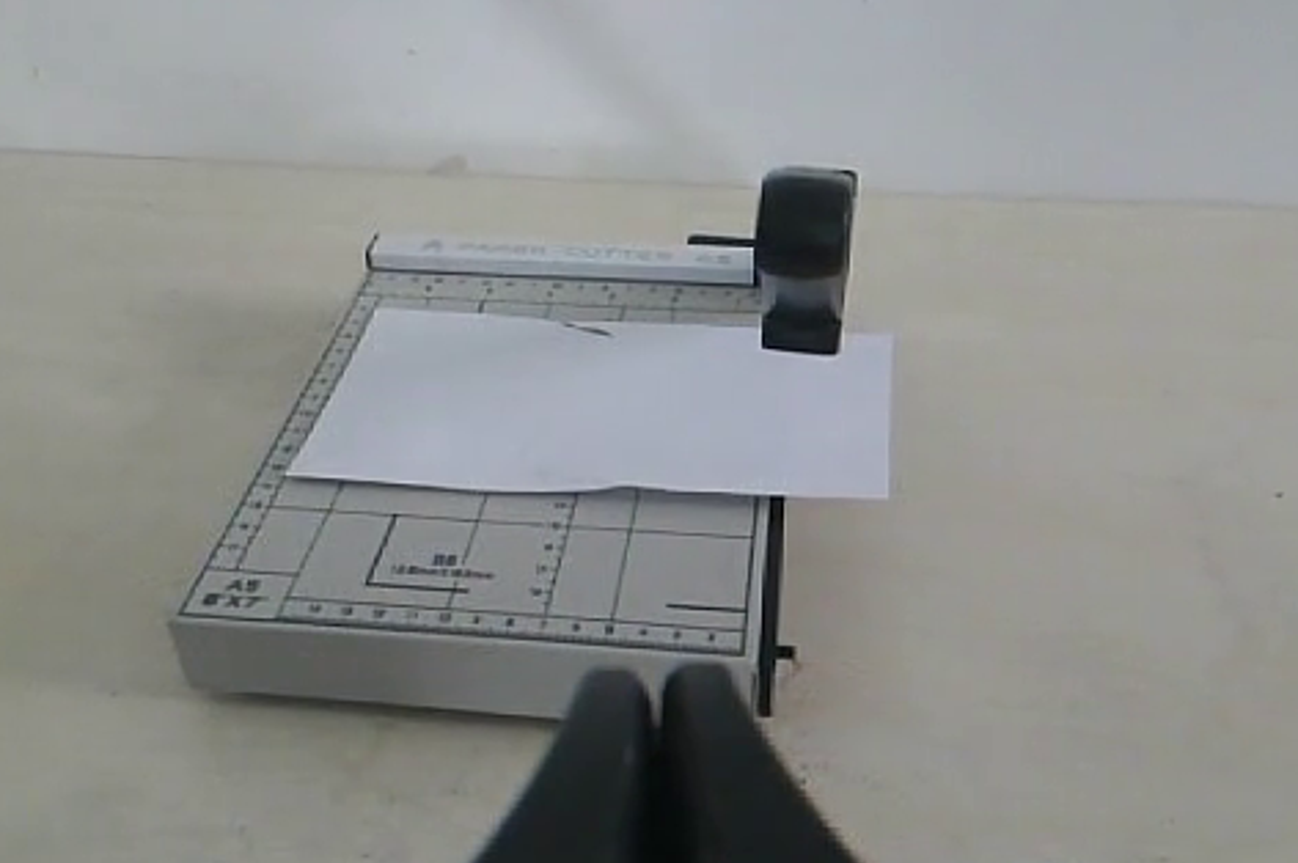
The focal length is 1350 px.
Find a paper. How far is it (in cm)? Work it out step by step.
Location: (474, 402)
Endpoints: (334, 394), (889, 420)
Span in pixels = √((889 - 334)² + (420 - 394)²) = 556 px
Actual span ≈ 20.0 cm
Distance from the camera = focal length × actual span / span in pixels = 1350 × 20.0 / 556 = 48.6 cm
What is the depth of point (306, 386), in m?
0.501
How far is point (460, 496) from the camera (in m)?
0.449
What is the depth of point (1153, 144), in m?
0.648
